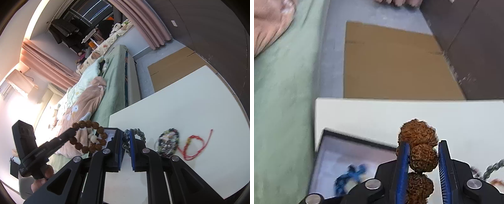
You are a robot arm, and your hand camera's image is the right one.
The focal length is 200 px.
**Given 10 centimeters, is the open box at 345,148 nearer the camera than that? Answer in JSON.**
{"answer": false}

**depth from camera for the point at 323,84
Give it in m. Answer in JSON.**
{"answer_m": 0.935}

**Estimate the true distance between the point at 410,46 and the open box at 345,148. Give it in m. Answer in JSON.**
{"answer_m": 1.161}

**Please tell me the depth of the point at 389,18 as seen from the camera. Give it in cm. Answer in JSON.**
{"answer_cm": 147.0}

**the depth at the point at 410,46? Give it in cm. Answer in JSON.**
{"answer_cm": 129.6}

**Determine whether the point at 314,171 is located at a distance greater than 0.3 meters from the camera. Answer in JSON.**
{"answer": false}

